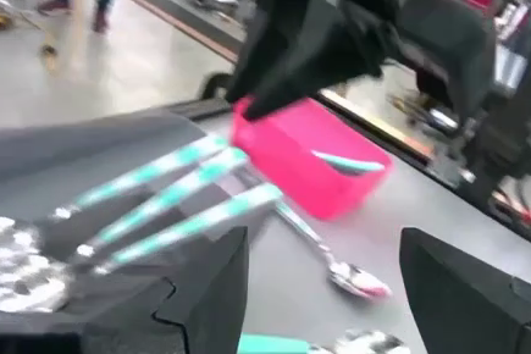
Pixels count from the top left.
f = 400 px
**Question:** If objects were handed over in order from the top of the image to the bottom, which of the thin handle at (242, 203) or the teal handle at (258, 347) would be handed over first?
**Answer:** the thin handle

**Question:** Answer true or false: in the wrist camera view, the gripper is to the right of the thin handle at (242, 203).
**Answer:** true

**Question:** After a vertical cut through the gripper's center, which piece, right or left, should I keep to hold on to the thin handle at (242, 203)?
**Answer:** left

